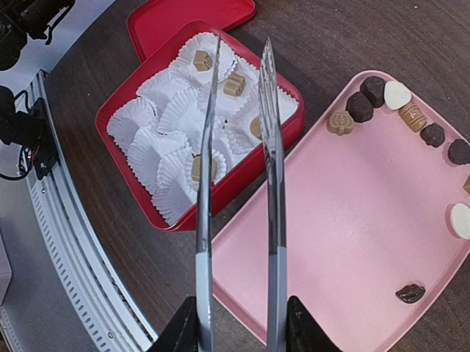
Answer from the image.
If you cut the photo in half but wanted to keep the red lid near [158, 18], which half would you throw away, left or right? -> Right.
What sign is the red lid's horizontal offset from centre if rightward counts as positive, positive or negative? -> Negative.
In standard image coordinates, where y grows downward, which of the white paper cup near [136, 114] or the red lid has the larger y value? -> The white paper cup.
